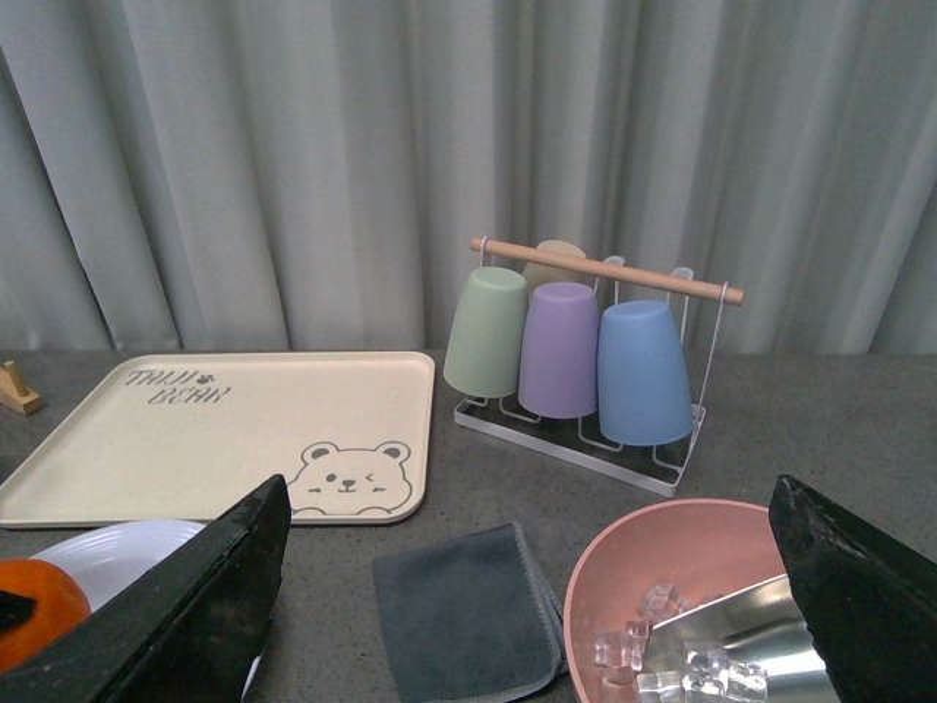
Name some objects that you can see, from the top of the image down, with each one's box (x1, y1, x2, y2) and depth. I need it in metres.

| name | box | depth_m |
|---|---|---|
| cup drying rack | [454, 237, 744, 496] | 0.543 |
| green cup | [444, 267, 529, 398] | 0.547 |
| purple cup | [518, 281, 600, 419] | 0.512 |
| blue cup | [597, 300, 693, 447] | 0.478 |
| cream bear tray | [0, 352, 435, 529] | 0.604 |
| small wooden stand | [0, 360, 44, 416] | 0.635 |
| pink bowl | [564, 499, 785, 703] | 0.387 |
| white plate | [34, 520, 204, 611] | 0.437 |
| dark gray cloth | [373, 524, 567, 703] | 0.411 |
| orange round fruit | [0, 559, 91, 672] | 0.339 |
| clear ice cube | [640, 583, 690, 624] | 0.377 |
| clear ice cube | [684, 643, 732, 691] | 0.332 |

